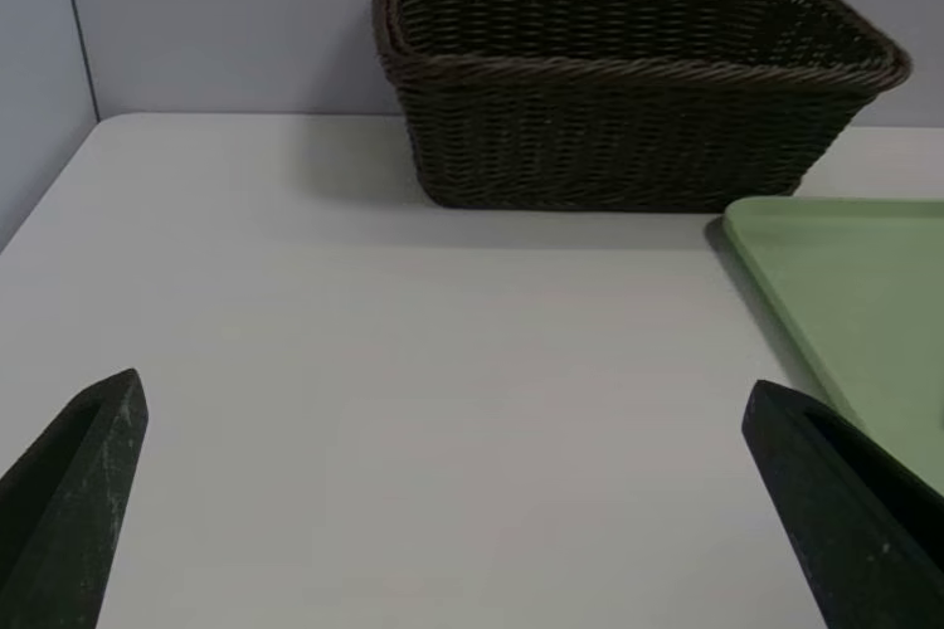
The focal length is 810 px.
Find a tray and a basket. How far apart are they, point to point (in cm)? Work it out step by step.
Tray: at (871, 269), depth ≈ 45.5 cm
Basket: at (614, 87), depth ≈ 43.0 cm
Offset in the image plane ≈ 17.8 cm
Depth offset = 45.5 - 43.0 = 2.5 cm
Distance = sqrt(offset in the image plane^2 + depth offset^2) = sqrt(17.8^2 + 2.5^2) = 18.0 cm
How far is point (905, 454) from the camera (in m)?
0.341
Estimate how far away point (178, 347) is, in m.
0.398
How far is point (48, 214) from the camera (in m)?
0.504
